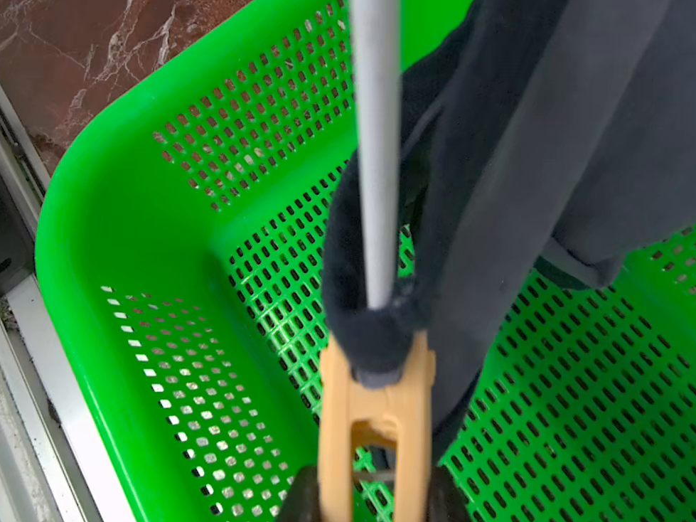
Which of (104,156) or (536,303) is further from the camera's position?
(536,303)

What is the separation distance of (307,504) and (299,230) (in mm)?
222

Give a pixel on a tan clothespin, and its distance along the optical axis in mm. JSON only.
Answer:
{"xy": [371, 432], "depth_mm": 89}

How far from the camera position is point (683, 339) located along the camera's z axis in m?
0.241

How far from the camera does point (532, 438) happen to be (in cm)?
24.4

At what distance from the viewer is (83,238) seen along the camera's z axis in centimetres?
22.5

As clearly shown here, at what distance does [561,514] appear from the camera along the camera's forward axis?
0.779 feet

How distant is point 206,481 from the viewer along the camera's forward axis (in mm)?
195

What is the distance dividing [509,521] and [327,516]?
192 mm

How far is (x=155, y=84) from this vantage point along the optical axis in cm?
23.2

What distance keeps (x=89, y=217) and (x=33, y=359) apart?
0.137 m

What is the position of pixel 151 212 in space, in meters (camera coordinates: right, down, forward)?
(-0.104, -0.025, 0.260)

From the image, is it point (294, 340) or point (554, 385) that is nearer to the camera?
point (554, 385)

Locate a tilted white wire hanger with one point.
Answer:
(371, 41)

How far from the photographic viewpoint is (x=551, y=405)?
0.246 meters

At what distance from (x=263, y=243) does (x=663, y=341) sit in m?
0.228

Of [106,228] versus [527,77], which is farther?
[106,228]

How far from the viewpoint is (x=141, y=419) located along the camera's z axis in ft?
0.625

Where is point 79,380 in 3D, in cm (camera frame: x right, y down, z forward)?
(-10.3, 4.2, 19.6)
